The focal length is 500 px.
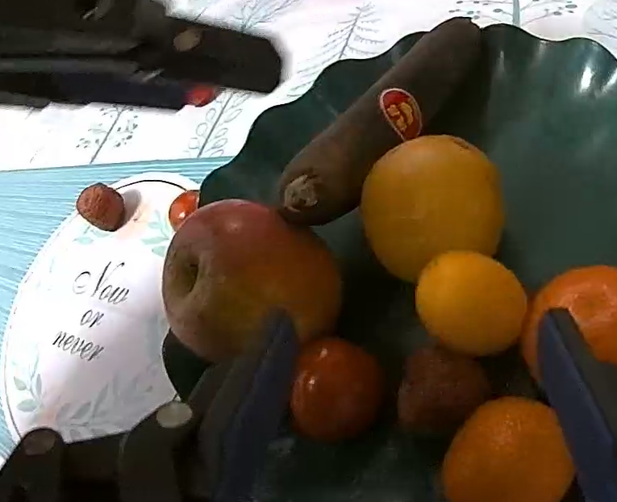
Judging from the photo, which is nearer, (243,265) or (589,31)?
(243,265)

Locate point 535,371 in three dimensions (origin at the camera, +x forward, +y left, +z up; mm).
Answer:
(135, -66, -38)

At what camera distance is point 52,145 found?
1.438 feet

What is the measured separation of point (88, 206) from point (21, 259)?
11.6 centimetres

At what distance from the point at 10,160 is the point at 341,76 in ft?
1.400

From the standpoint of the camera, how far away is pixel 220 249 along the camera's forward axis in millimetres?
167

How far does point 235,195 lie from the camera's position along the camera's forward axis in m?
0.245

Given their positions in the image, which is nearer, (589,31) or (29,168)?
(589,31)

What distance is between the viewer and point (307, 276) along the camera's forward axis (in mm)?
170

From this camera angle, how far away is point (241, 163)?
25.2 cm

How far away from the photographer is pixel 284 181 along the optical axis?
170 millimetres

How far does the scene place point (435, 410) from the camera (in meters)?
0.142

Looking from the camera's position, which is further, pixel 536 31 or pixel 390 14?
pixel 390 14

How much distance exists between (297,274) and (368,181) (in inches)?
1.66

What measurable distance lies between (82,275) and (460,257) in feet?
0.832

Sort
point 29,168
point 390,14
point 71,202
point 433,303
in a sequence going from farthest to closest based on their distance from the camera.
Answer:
point 29,168, point 71,202, point 390,14, point 433,303

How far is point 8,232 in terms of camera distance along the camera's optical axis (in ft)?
1.280

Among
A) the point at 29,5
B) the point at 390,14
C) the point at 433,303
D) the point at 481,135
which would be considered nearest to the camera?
the point at 29,5

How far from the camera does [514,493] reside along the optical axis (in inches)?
4.35

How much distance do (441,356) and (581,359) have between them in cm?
6.5

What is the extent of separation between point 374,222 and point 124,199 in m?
0.220

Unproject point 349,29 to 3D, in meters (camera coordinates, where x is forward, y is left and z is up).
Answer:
(0.322, -0.025, 0.155)

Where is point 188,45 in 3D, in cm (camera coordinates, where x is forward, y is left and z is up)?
(11.7, 3.3, 5.1)
